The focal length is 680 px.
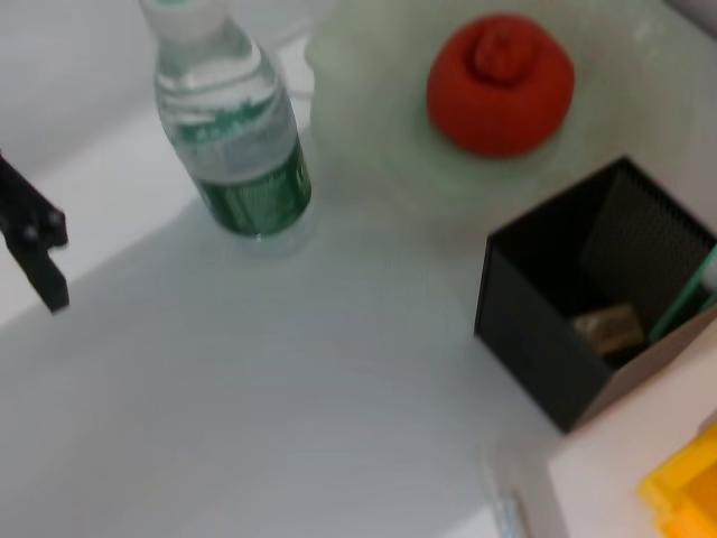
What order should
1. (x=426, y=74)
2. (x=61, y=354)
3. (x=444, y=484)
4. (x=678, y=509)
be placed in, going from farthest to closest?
(x=426, y=74) > (x=61, y=354) > (x=444, y=484) > (x=678, y=509)

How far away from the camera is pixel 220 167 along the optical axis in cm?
32.0

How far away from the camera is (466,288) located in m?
0.375

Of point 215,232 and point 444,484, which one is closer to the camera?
point 444,484

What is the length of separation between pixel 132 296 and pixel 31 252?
14.4 centimetres

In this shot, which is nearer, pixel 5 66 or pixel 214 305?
pixel 214 305

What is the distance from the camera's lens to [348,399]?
350 mm

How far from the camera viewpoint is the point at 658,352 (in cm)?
26.5

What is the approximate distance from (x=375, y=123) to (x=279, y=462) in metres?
0.216

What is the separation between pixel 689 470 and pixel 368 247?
0.668ft

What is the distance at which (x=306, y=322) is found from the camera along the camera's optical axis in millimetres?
373

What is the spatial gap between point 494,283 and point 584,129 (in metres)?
0.181

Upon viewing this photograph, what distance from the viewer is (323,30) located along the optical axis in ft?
1.350

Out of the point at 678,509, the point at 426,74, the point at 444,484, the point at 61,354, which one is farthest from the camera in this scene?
the point at 426,74

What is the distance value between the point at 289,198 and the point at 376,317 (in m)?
0.080

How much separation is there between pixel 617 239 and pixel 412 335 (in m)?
0.115

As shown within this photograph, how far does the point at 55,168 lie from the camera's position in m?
0.442

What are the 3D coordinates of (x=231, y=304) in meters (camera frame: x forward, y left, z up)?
(0.382, 0.076, -0.019)

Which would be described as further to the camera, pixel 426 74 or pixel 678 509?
pixel 426 74

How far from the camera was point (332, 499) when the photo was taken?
0.327 metres

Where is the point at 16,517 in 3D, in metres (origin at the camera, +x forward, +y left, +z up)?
(0.336, 0.172, -0.121)

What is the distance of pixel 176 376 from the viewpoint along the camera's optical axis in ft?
1.194

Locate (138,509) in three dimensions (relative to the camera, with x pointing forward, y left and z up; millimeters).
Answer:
(333, 111, -116)
